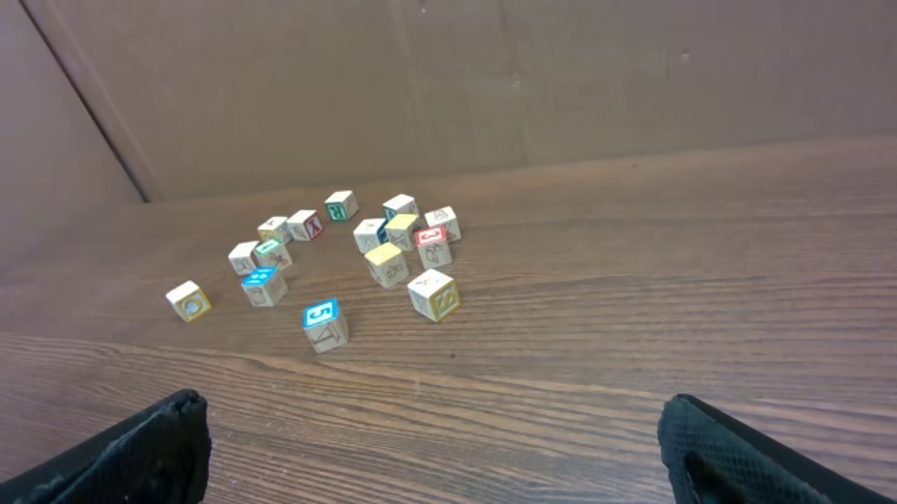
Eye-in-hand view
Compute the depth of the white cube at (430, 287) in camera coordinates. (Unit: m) About 0.390 m.
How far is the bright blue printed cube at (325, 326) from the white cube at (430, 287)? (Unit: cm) About 9.6 cm.
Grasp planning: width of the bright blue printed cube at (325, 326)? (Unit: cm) About 3.4 cm.
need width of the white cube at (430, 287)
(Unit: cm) About 4.3 cm.
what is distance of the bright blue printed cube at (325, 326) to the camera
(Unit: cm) About 39.0 cm.
